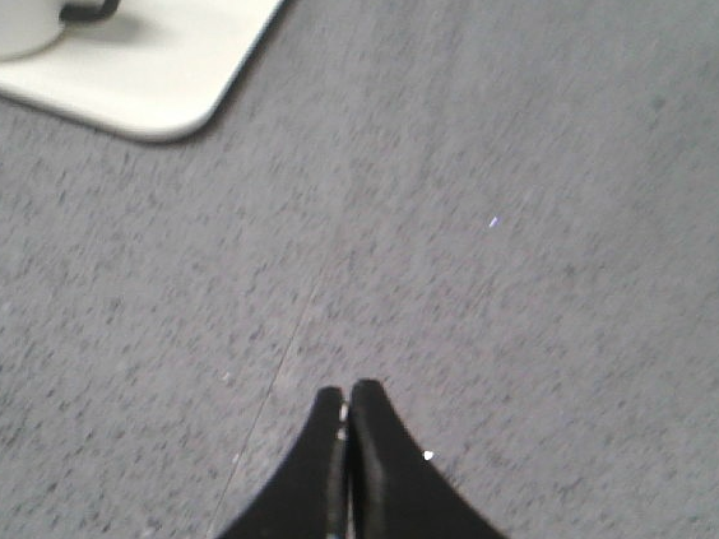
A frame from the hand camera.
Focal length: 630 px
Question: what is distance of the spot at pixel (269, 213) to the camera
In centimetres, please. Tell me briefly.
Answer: The spot at pixel (269, 213) is at a depth of 32 cm.

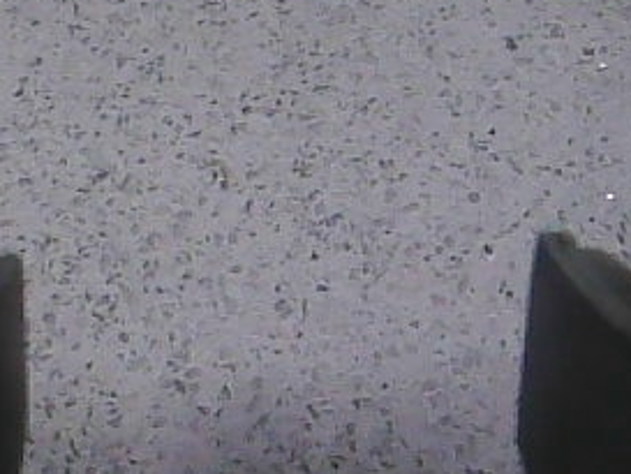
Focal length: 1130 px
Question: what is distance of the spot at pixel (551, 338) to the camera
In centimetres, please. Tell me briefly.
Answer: The spot at pixel (551, 338) is at a depth of 11 cm.

